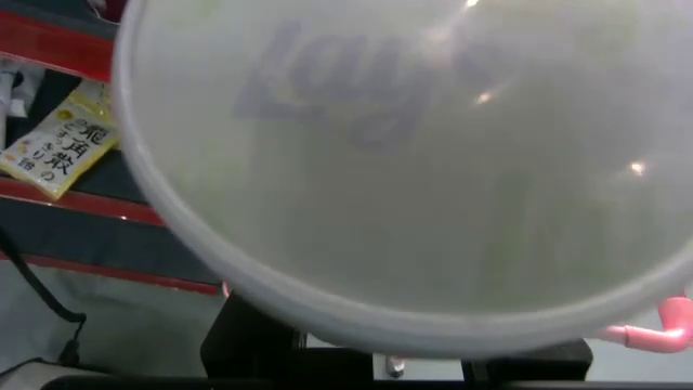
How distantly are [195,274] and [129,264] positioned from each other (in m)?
0.177

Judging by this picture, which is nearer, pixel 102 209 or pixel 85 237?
pixel 102 209

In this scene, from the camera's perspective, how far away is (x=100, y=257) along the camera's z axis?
96.9cm

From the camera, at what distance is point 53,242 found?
953 millimetres

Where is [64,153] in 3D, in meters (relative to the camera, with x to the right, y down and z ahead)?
(-0.502, -0.077, 0.639)

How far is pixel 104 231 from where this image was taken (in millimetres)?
992

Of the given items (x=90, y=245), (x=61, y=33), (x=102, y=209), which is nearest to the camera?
(x=61, y=33)

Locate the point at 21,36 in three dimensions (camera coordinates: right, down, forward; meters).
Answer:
(-0.274, -0.136, 0.304)

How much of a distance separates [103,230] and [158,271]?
0.193m

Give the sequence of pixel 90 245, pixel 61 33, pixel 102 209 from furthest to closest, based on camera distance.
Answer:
pixel 90 245
pixel 102 209
pixel 61 33

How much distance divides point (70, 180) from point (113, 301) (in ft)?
1.748

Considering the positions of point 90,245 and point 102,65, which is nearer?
point 102,65

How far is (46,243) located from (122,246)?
183mm

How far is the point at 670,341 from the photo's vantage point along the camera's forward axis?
1.310 ft

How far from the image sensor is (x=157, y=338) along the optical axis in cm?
100.9

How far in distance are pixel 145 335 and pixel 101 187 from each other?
0.544 metres

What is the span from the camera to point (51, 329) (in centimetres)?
95.8

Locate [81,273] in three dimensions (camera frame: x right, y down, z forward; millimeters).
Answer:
(-738, 219, 1003)

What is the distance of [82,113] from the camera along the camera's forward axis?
0.681 metres

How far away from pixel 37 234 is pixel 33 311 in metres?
0.210

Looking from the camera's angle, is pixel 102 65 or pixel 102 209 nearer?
pixel 102 65

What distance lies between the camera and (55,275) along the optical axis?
3.218ft

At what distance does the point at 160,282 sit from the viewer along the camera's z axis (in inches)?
39.40
